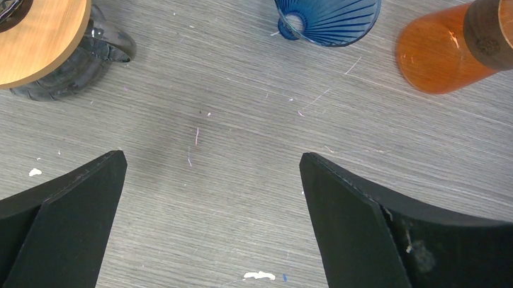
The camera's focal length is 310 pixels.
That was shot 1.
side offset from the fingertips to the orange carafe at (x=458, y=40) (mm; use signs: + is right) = 223
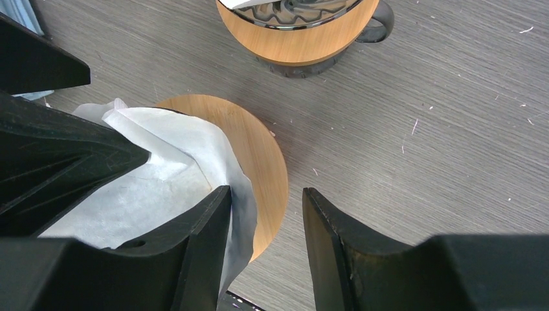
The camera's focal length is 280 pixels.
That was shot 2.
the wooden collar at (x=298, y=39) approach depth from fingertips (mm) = 109
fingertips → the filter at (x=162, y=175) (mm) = 56
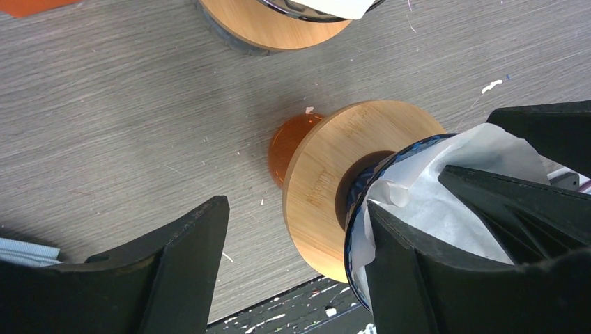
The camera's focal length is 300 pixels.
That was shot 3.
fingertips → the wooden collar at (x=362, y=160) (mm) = 55
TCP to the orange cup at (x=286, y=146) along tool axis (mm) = 130
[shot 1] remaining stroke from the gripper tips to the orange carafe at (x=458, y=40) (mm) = 150
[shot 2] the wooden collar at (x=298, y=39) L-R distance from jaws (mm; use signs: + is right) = 22
